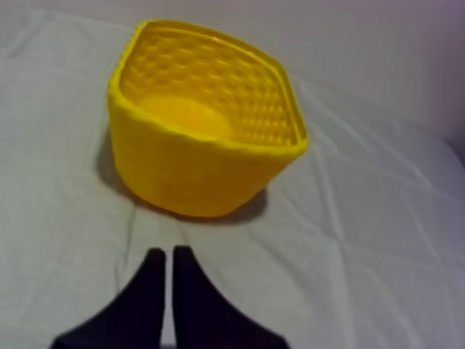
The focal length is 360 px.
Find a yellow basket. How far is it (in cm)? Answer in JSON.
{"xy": [177, 177], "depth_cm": 29.8}
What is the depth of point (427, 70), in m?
0.612
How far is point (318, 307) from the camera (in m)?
0.312
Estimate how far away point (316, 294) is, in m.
0.323
